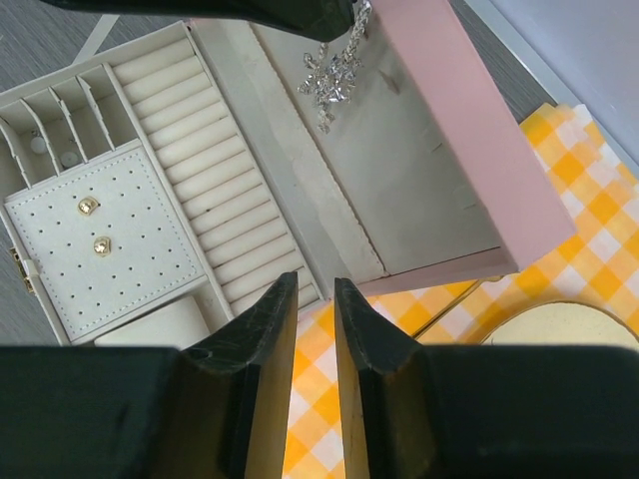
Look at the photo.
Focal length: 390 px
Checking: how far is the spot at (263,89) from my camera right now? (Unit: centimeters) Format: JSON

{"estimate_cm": 26}

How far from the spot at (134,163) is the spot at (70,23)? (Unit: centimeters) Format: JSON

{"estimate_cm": 19}

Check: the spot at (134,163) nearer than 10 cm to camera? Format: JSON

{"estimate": false}

